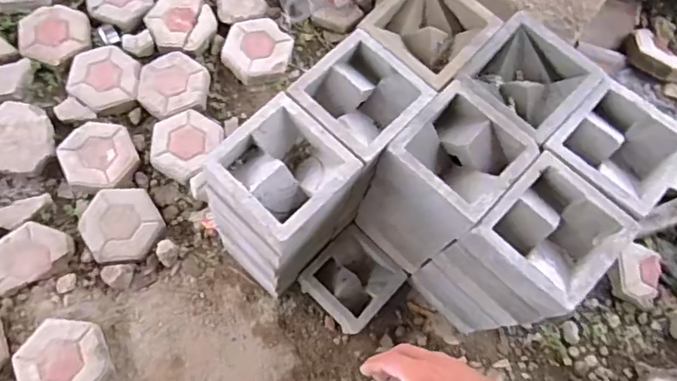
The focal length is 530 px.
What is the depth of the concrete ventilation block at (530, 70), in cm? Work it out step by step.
Edges: (487, 40), (574, 110)
True span ≈ 20.8 cm
Span in pixels = sqrt((574 - 487)^2 + (110 - 40)^2) = 112 px
Distance = focal length * true span / span in pixels = 530 * 20.8 / 112 = 98.4 cm
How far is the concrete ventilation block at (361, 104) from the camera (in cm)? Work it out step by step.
Edges: (322, 58), (402, 129)
True span ≈ 20.0 cm
Span in pixels = sqrt((402 - 322)^2 + (129 - 58)^2) = 107 px
Distance = focal length * true span / span in pixels = 530 * 20.0 / 107 = 99.1 cm
